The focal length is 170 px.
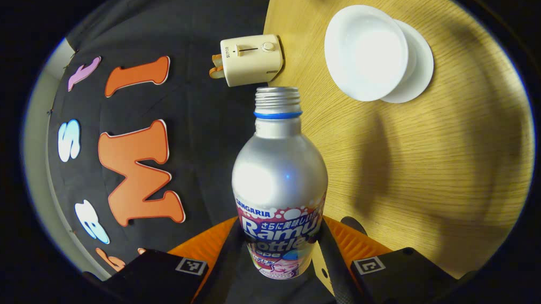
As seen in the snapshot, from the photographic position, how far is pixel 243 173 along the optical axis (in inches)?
3.67

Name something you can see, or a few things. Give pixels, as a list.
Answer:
- white porcelain teacup [366, 53]
- silver metal water bottle [279, 179]

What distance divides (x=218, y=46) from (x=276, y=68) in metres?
0.245

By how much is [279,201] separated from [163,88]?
551mm

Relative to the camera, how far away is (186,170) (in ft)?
1.513

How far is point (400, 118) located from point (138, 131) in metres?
0.616

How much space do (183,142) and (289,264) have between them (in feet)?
1.561

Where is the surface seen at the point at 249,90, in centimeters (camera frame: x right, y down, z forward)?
(-6.6, -21.6, 49.9)

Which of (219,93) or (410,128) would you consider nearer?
(410,128)

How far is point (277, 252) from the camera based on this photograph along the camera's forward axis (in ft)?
0.330

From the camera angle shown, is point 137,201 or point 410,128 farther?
point 137,201

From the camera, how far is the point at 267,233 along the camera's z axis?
9.5 centimetres

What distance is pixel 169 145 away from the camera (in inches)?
17.87

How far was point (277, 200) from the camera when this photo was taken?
0.085 meters

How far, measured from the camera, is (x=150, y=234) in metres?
0.396

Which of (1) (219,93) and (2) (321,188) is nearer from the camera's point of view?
(2) (321,188)

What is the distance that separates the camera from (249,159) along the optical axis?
93mm

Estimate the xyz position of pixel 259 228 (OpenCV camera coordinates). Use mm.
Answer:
(-7, 53, 95)
